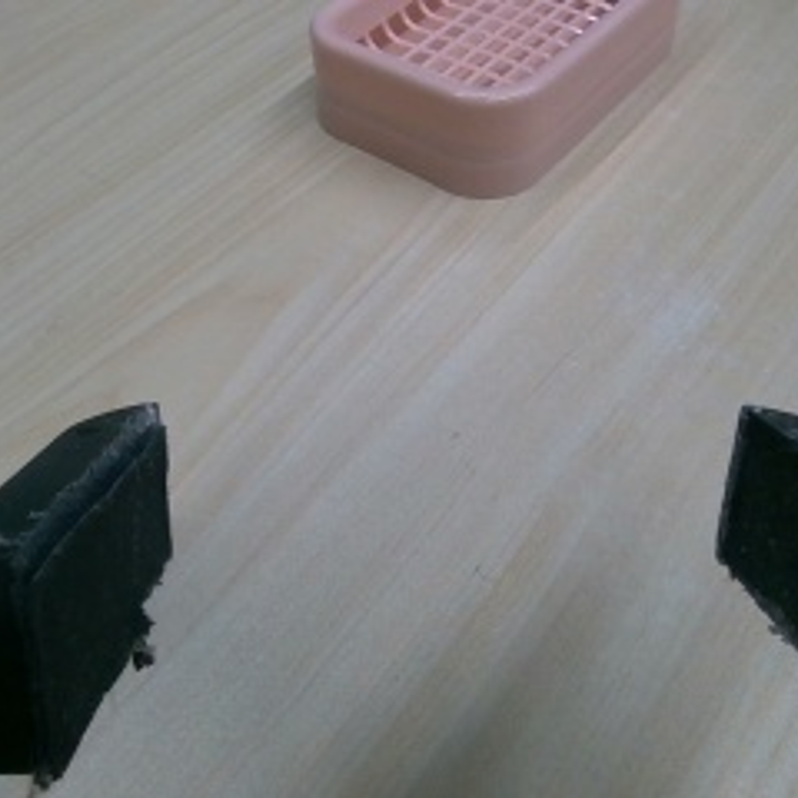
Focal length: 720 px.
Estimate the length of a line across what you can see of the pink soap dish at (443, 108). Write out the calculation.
Real span ≈ 10.0 cm
Opposite edges: (320, 98), (620, 98)
Apparent span = 620 − 320 = 300 px
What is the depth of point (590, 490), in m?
0.172
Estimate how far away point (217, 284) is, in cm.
21.6
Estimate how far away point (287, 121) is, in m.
0.257
